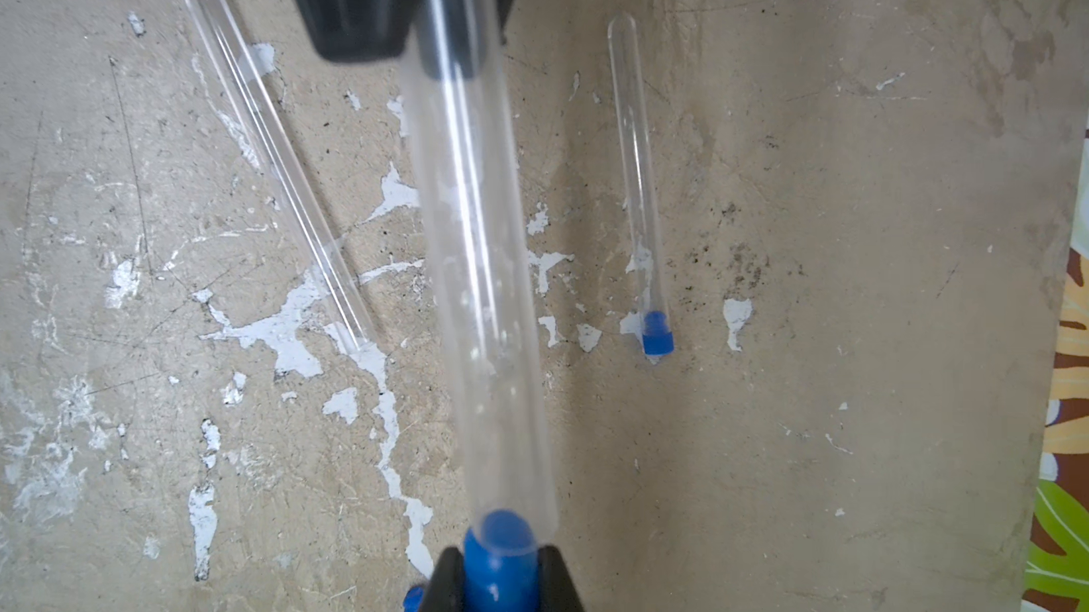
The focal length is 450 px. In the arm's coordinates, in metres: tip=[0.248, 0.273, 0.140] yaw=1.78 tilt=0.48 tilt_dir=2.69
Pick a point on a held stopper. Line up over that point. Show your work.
Held stopper: at (498, 605)
Where the gripper would land: (497, 574)
Error right in the image ≈ -0.004 m
Error up in the image ≈ 0.005 m, after correcting for the viewing angle (in raw pixels, the point is below the landing spot)
Image right, in the arm's axes = (cos(yaw), sin(yaw)) = (cos(1.78), sin(1.78)) = (-0.208, 0.978)
Image up, in the arm's axes = (-sin(yaw), cos(yaw)) = (-0.978, -0.208)
Move = error right * image right + error up * image up = -0.004 * (-0.208, 0.978) + 0.005 * (-0.978, -0.208) = (-0.004, -0.005) m
New position = tip + move = (0.248, 0.273) + (-0.004, -0.005) = (0.244, 0.268) m
Length of the move = sqrt((-0.004)^2 + (-0.005)^2) = 0.006 m
Lined up before the move (within 0.02 m)? 0.006 < 0.02, so yes
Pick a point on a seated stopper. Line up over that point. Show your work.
Seated stopper: at (658, 334)
Where the gripper would land: (497, 574)
Error right in the image ≈ 0.126 m
Error up in the image ≈ 0.031 m
Image right, in the arm's axes = (cos(yaw), sin(yaw)) = (cos(1.78), sin(1.78)) = (-0.208, 0.978)
Image up, in the arm's axes = (-sin(yaw), cos(yaw)) = (-0.978, -0.208)
Move = error right * image right + error up * image up = 0.126 * (-0.208, 0.978) + 0.031 * (-0.978, -0.208) = (-0.057, 0.117) m
New position = tip + move = (0.248, 0.273) + (-0.057, 0.117) = (0.191, 0.390) m
Length of the move = sqrt((-0.057)^2 + 0.117^2) = 0.130 m
Lined up before the move (within 0.02 m)? 0.130 >= 0.02, so no
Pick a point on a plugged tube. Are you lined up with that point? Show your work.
Plugged tube: at (635, 165)
Where the gripper would land: (497, 574)
Error right in the image ≈ 0.115 m
Error up in the image ≈ 0.115 m
Image right, in the arm's axes = (cos(yaw), sin(yaw)) = (cos(1.78), sin(1.78)) = (-0.208, 0.978)
Image up, in the arm's axes = (-sin(yaw), cos(yaw)) = (-0.978, -0.208)
Move = error right * image right + error up * image up = 0.115 * (-0.208, 0.978) + 0.115 * (-0.978, -0.208) = (-0.136, 0.089) m
New position = tip + move = (0.248, 0.273) + (-0.136, 0.089) = (0.112, 0.362) m
Length of the move = sqrt((-0.136)^2 + 0.089^2) = 0.163 m
Lined up (within 0.02 m)? 0.163 >= 0.02, so no
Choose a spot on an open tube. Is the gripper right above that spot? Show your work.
Open tube: at (274, 152)
Where the gripper would land: (497, 574)
Error right in the image ≈ -0.059 m
Error up in the image ≈ 0.108 m
Image right, in the arm's axes = (cos(yaw), sin(yaw)) = (cos(1.78), sin(1.78)) = (-0.208, 0.978)
Image up, in the arm's axes = (-sin(yaw), cos(yaw)) = (-0.978, -0.208)
Move = error right * image right + error up * image up = -0.059 * (-0.208, 0.978) + 0.108 * (-0.978, -0.208) = (-0.093, -0.080) m
New position = tip + move = (0.248, 0.273) + (-0.093, -0.080) = (0.155, 0.193) m
Length of the move = sqrt((-0.093)^2 + (-0.080)^2) = 0.123 m
Lined up (within 0.02 m)? 0.123 >= 0.02, so no
